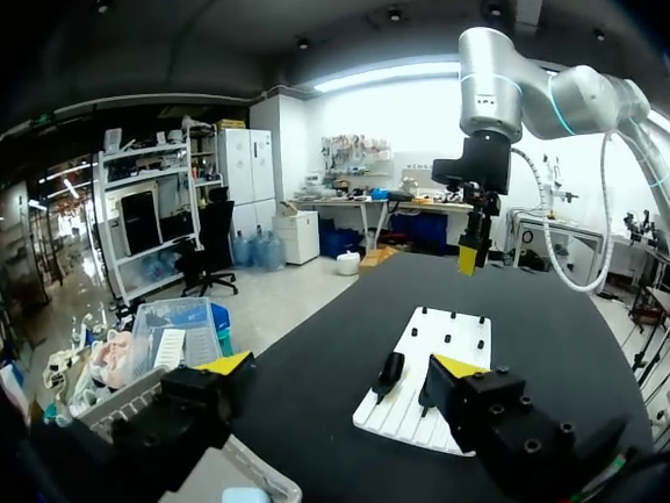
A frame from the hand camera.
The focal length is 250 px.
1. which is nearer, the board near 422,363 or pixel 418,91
board near 422,363
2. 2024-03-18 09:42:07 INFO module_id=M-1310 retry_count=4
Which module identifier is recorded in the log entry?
M-1310
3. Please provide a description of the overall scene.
The photograph shows a workshop or laboratory seen through a wide-angle lens, with a dark table in the foreground on which a white board with slots and small black pegs rests. A silver robotic arm extends from the upper right, and black gripper parts with yellow tips appear near the lower edge. Shelving, white cabinets, an office chair and cluttered workbenches occupy the background.
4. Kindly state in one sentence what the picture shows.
The picture shows a robotic workspace in which a white slotted board lies on a dark table beneath a silver robotic arm.
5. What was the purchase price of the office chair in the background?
The price of the chair cannot be determined from the photograph.
